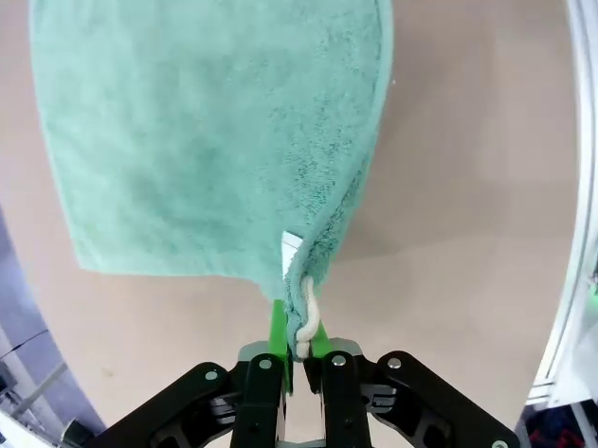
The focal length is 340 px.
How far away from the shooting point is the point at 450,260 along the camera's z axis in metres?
0.227

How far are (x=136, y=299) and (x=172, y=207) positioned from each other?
11.7 centimetres

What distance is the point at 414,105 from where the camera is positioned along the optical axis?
0.647 ft

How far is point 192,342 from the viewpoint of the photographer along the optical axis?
31.2 cm

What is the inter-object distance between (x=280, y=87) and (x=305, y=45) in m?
0.032

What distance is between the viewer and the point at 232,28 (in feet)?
0.662

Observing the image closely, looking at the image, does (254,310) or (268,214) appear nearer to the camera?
(268,214)

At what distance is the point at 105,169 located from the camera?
0.864 feet

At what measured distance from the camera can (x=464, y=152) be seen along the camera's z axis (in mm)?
200

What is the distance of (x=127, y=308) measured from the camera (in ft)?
1.042

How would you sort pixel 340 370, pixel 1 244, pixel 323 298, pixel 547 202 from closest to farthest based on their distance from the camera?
1. pixel 340 370
2. pixel 547 202
3. pixel 323 298
4. pixel 1 244

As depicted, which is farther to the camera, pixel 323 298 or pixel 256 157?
pixel 323 298

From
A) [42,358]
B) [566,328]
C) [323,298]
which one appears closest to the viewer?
[323,298]

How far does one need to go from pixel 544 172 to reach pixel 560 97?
0.054 m

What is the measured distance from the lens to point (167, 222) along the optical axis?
0.875 feet

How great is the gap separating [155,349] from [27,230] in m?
0.215

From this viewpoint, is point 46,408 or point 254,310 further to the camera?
point 46,408

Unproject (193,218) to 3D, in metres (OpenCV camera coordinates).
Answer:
(-0.082, -0.005, 0.260)

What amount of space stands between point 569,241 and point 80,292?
47.3 cm

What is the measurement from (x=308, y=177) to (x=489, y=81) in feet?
0.445

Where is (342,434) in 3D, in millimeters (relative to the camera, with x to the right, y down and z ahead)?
(11, 53, 75)

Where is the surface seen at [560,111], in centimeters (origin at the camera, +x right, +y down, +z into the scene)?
(17.4, -7.6, 17.2)

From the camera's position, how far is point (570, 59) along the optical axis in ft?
0.516
